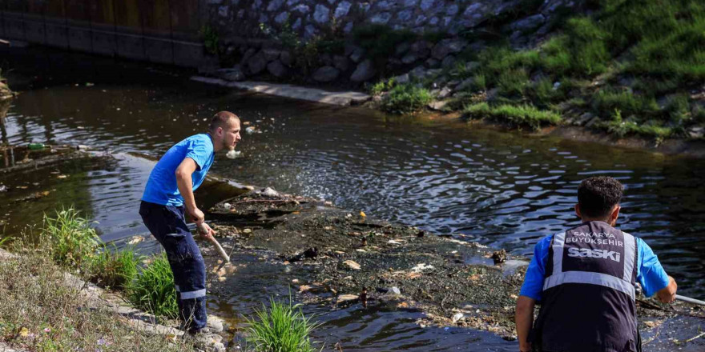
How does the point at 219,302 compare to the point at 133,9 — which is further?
the point at 133,9

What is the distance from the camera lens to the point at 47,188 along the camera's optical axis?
997 centimetres

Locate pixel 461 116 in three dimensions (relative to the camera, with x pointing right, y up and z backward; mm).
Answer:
(2015, 1100, -13867)

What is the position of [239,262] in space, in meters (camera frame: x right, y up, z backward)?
(-1.07, -0.83, -7.19)

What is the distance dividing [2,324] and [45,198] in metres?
5.22

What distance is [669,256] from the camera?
7176 mm

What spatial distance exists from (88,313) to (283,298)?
71.1 inches

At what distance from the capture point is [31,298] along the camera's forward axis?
5199mm

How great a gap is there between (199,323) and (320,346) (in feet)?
2.95

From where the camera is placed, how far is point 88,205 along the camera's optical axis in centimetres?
923

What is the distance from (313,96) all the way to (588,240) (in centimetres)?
1342

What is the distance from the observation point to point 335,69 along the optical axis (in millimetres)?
17688

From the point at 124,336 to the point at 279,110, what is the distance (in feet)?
37.1

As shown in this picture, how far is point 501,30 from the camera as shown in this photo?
52.9 feet

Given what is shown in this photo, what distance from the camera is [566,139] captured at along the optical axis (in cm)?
1203

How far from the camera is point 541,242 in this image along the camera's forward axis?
3729mm

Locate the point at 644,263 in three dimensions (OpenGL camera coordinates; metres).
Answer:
(1.42, -0.43, -3.67)

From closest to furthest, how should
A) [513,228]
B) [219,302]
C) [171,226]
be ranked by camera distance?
1. [171,226]
2. [219,302]
3. [513,228]

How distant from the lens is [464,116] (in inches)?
544

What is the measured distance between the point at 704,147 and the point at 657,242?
3895 millimetres

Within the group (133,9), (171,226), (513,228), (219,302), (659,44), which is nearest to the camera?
(171,226)

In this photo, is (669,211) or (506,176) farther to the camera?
(506,176)

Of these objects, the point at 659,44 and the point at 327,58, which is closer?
the point at 659,44
